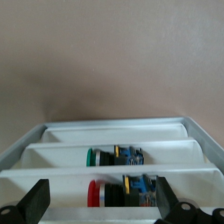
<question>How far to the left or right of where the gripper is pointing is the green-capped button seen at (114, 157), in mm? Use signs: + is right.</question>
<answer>+8</answer>
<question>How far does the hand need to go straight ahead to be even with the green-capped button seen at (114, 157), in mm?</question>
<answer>86</answer>
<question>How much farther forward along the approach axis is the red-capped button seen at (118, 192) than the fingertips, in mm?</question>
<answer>20</answer>
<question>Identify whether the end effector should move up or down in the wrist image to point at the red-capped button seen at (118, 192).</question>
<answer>down</answer>
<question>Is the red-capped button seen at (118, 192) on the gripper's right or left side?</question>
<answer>right</answer>
